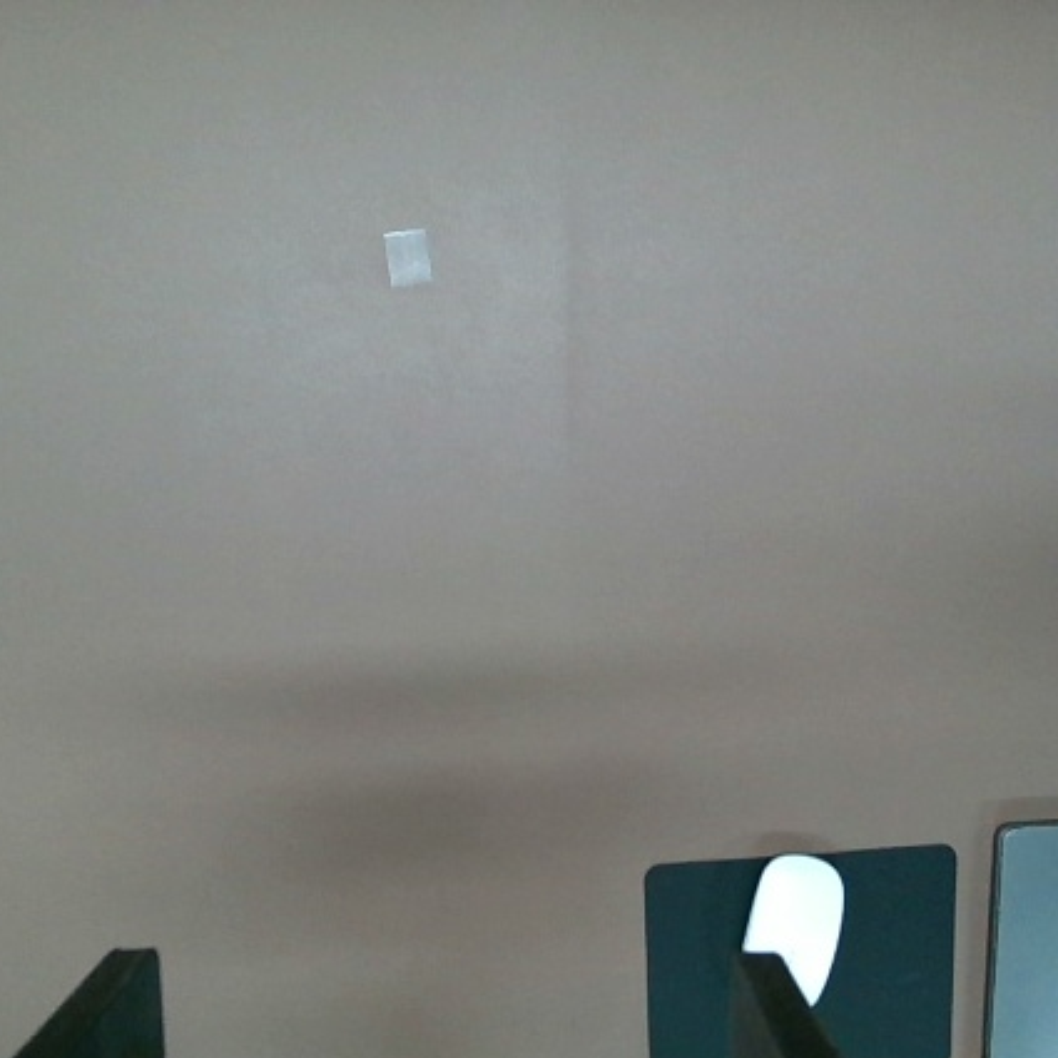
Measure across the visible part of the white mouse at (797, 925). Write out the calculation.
Physical size ≈ 6.3 cm
Endpoints: (749, 912), (840, 938)
Size in the image = √((840 - 749)² + (938 - 912)²) = 95 px
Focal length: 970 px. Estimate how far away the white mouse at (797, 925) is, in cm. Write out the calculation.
Distance = focal length × physical size / size in the image = 970 × 6.3 / 95 = 64.3 cm
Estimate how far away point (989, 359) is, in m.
0.583
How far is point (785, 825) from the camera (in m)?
0.627
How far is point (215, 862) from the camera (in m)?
0.616
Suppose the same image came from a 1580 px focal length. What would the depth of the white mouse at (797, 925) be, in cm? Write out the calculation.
Distance = focal length × physical size / size in the image = 1580 × 6.3 / 95 = 104.8 cm
